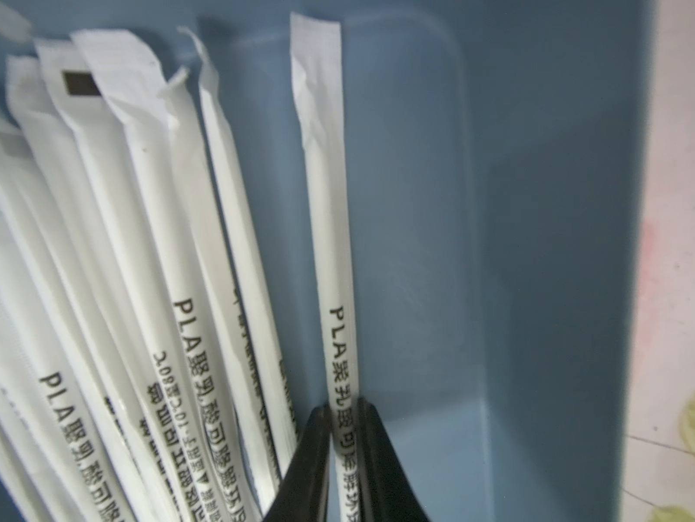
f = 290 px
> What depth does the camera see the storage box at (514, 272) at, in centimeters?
~8.0 centimeters
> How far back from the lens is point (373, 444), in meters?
~0.076 meters
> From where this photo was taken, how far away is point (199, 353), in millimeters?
~86 millimeters
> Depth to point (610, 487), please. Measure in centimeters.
~6.6 centimeters
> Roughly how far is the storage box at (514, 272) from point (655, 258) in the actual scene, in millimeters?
~60 millimeters
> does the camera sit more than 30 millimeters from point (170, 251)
yes
